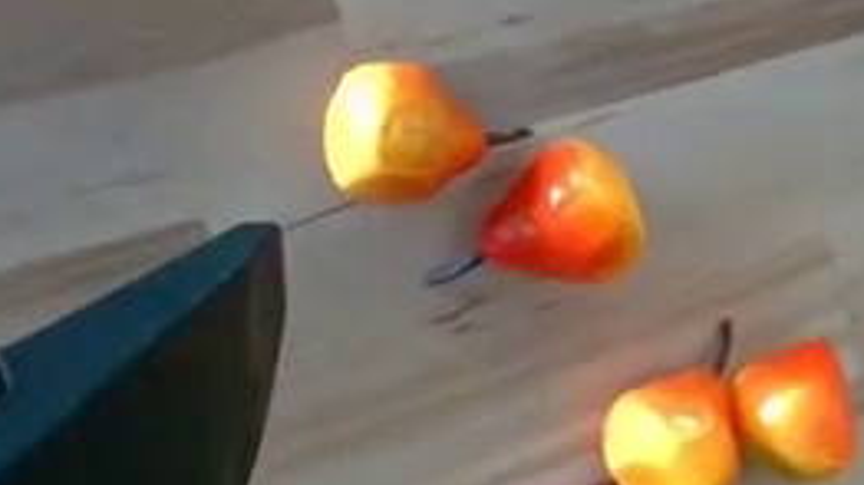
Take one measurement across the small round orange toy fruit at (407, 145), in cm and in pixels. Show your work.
Real size ≈ 3.0 cm
Endpoints: (333, 96), (454, 176)
Size in the image = √((454 - 333)² + (176 - 96)²) = 145 px
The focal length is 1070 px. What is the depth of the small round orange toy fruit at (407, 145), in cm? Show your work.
Depth = focal length × real size / size in the image = 1070 × 3.0 / 145 = 22.1 cm
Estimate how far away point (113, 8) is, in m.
0.222
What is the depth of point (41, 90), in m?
0.217
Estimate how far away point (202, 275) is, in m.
0.089
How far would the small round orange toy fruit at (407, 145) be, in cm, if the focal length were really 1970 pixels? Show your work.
Depth = focal length × real size / size in the image = 1970 × 3.0 / 145 = 40.8 cm
